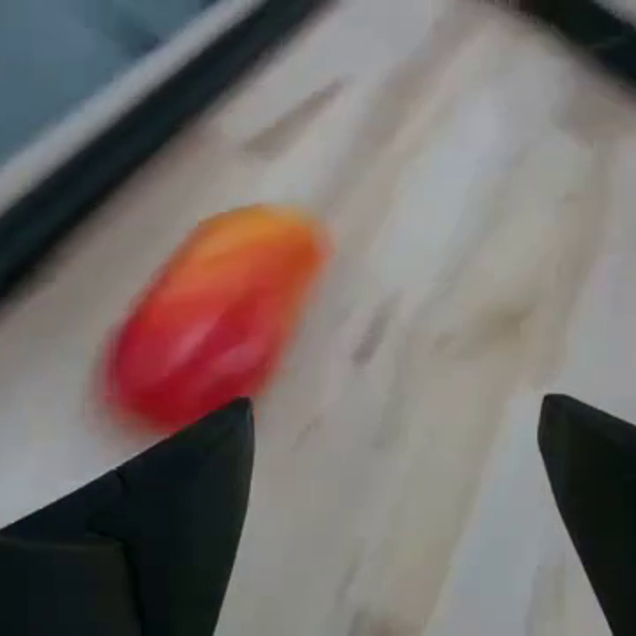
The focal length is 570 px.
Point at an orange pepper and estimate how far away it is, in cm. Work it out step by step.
Pixel: (204, 334)
Edge pixels: (160, 271), (277, 360)
Apparent size = sqrt((277 - 160)^2 + (360 - 271)^2) = 147 px
Physical size ≈ 5.8 cm
Depth = focal length * physical size / apparent size = 570 * 5.8 / 147 = 22.5 cm
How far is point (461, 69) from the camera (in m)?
0.429
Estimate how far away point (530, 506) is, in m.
0.287
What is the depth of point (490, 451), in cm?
29.3
